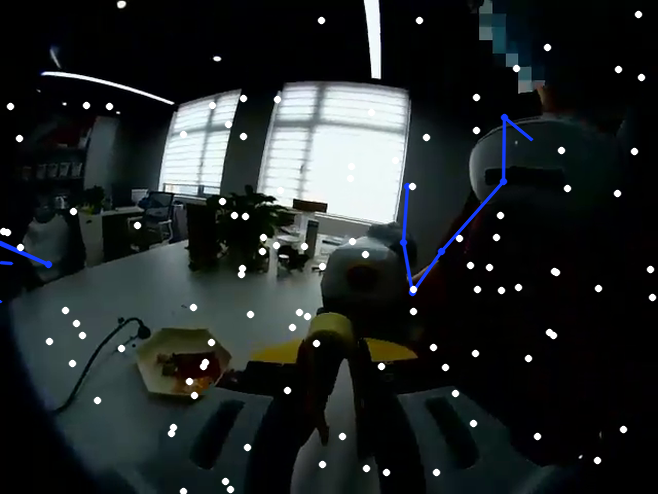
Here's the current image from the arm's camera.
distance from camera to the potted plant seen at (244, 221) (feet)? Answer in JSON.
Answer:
{"result_ft": 2.8}
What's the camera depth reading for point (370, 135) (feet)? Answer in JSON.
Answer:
{"result_ft": 7.4}
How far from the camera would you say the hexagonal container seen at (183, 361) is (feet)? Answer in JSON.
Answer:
{"result_ft": 1.0}
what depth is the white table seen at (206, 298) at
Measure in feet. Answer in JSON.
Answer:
{"result_ft": 1.9}
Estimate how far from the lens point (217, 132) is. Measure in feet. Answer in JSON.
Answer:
{"result_ft": 8.4}
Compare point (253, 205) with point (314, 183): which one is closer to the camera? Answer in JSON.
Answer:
{"result": "point (253, 205)"}
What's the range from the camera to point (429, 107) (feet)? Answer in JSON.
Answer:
{"result_ft": 6.7}
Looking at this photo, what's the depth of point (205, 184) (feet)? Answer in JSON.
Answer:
{"result_ft": 8.9}
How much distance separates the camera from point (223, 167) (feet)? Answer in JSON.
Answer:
{"result_ft": 8.4}
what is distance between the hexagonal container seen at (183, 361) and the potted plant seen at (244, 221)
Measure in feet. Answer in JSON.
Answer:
{"result_ft": 2.1}
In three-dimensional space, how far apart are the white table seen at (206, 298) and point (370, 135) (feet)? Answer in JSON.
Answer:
{"result_ft": 7.7}
